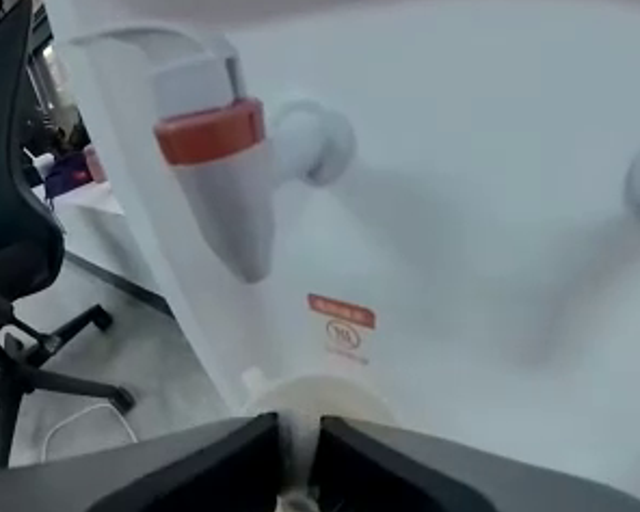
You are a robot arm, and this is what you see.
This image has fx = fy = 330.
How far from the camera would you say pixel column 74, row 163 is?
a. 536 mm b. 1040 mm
b. 1040 mm
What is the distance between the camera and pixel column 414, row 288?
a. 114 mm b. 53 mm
a. 114 mm
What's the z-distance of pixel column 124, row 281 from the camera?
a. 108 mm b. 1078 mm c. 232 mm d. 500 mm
b. 1078 mm
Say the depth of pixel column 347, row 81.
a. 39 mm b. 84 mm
b. 84 mm
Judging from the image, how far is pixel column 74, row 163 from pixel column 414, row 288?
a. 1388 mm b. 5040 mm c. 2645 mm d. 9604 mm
a. 1388 mm
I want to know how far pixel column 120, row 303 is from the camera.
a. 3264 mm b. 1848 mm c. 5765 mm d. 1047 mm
d. 1047 mm
